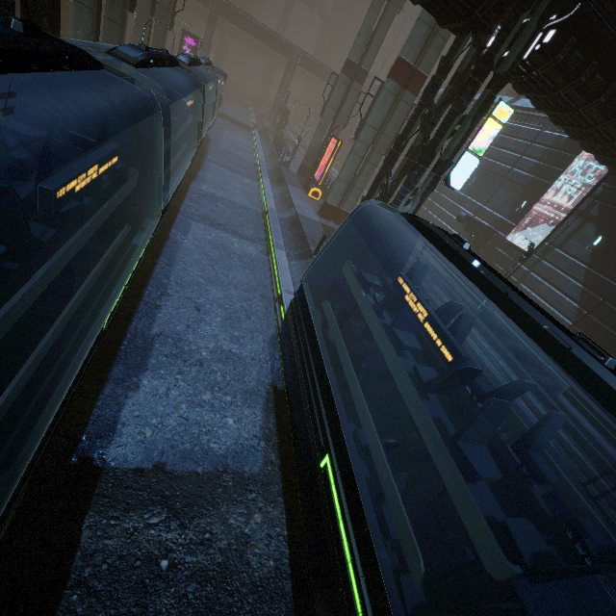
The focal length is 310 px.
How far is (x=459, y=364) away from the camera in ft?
12.3

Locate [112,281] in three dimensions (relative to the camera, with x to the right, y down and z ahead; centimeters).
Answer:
(-344, -46, 540)

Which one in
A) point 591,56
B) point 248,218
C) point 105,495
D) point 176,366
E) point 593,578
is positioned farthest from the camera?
point 248,218

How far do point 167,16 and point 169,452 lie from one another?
30095mm

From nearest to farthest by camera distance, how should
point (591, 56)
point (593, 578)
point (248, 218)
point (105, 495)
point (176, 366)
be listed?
point (593, 578), point (105, 495), point (176, 366), point (591, 56), point (248, 218)

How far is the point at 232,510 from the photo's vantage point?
6.42m

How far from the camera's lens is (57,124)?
6188 millimetres

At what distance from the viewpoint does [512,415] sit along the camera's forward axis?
509cm

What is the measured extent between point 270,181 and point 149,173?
22.7 metres

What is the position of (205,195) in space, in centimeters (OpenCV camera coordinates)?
(-630, -689, 1892)

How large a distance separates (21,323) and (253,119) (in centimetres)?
5817

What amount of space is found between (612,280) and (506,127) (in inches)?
621

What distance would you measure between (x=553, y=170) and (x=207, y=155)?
25879mm

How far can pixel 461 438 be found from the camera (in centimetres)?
375

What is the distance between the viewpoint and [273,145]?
37.6 m

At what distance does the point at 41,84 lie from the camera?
19.0ft

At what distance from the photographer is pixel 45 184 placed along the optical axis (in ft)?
8.88

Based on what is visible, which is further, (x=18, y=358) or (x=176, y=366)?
(x=176, y=366)

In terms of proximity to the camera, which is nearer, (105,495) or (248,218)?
(105,495)

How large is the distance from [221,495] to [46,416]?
409 centimetres

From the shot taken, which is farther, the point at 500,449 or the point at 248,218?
the point at 248,218

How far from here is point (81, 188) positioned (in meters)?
3.28

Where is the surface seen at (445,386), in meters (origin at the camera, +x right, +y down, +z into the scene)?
(1.94, 1.11, 4.36)
